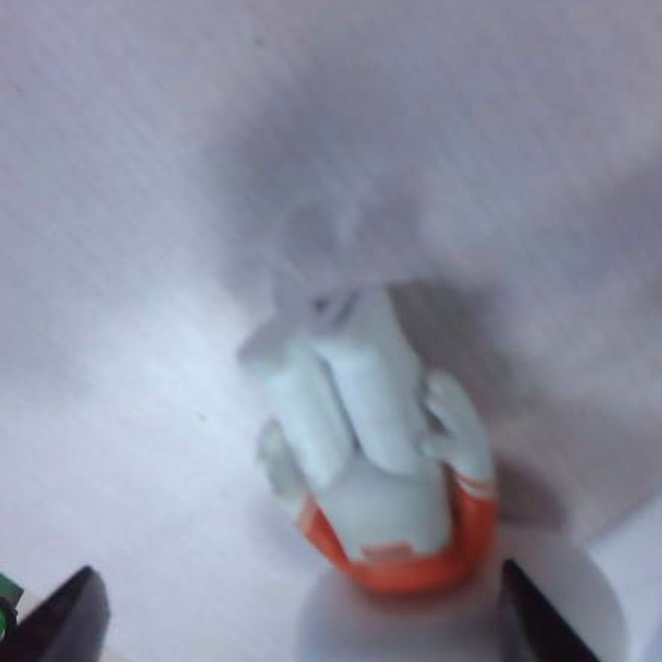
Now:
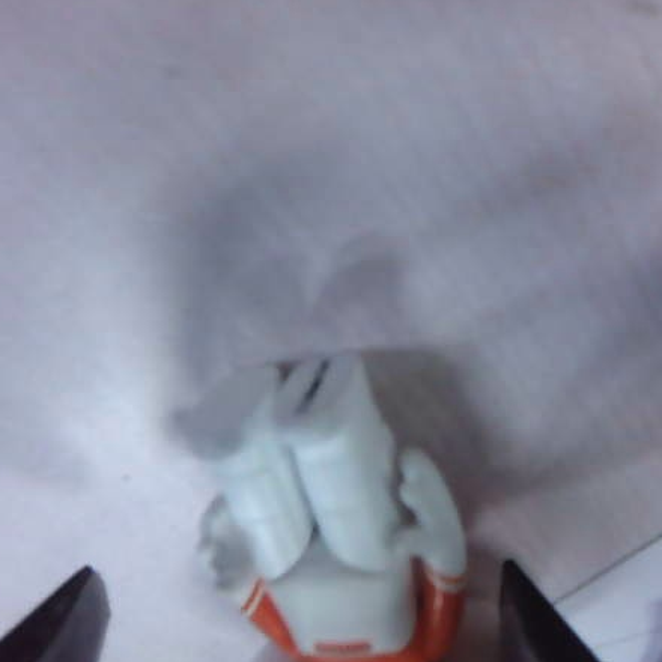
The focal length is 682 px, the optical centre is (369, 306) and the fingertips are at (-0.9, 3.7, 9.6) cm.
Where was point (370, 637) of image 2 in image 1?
[409, 538]
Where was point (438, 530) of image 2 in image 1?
[464, 437]
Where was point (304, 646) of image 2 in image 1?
[352, 552]
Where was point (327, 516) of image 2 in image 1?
[363, 425]
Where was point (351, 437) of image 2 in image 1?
[379, 351]
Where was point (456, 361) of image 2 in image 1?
[473, 291]
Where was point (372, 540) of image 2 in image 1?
[403, 445]
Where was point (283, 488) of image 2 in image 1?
[325, 404]
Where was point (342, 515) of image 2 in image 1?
[376, 424]
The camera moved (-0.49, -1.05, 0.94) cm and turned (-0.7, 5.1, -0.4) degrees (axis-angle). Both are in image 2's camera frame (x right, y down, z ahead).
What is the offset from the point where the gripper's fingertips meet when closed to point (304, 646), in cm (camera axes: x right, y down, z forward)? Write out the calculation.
Match in image 1: (352, 552)
Lens distortion: small
Corrected for the turn = (352, 552) rotated by (0.7, -5.1, 0.4) degrees = (289, 544)
Parallax in y = 544 − 646 = -102 px
Pixels from centre = 544 − 306 = 238 px
Depth = (focal length × move down − pixels from centre × move ahead) / parallax = (682 × (-1.05) − 238 × 0.94) / (-102) = (-716.1 − 223.72) / (-102) = -939.82 / (-102) = 9.2 cm
Right of the camera = (x − centre x) × depth / focal length = (304 − 369) × 9.2 / 682 = -0.9 cm
Down from the camera = (y − centre y) × depth / focal length = (646 − 306) × 9.2 / 682 = 4.6 cm
Offset = (right, down, depth) − fingertips = (-0.9, 4.6, 9.2) − (-0.9, 3.7, 9.6) = (0.0, 0.9, -0.4) cm
Is that point where the fingertips would close? yes
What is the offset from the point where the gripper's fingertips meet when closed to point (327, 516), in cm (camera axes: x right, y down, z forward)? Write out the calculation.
Match in image 1: (363, 425)
Lens distortion: small
Corrected for the turn = (363, 425) rotated by (0.7, -5.1, 0.4) degrees = (301, 417)
Parallax in y = 417 − 516 = -99 px
Pixels from centre = 417 − 306 = 111 px
Depth = (focal length × move down − pixels from centre × move ahead) / parallax = (682 × (-1.05) − 111 × 0.94) / (-99) = (-716.1 − 104.34) / (-99) = -820.44 / (-99) = 8.3 cm
Right of the camera = (x − centre x) × depth / focal length = (327 − 369) × 8.3 / 682 = -0.5 cm
Down from the camera = (y − centre y) × depth / focal length = (516 − 306) × 8.3 / 682 = 2.6 cm
Offset = (right, down, depth) − fingertips = (-0.5, 2.6, 8.3) − (-0.9, 3.7, 9.6) = (0.4, -1.1, -1.3) cm
Is that point where the fingertips would close? maybe
